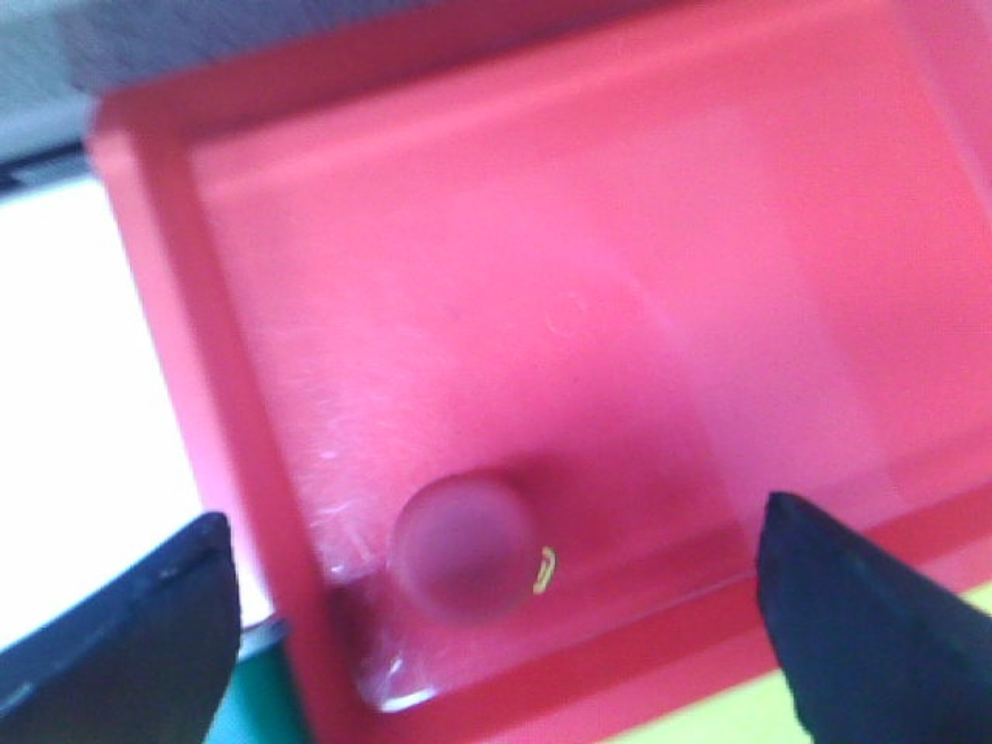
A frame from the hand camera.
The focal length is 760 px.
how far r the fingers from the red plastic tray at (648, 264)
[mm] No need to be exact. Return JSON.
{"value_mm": 191}
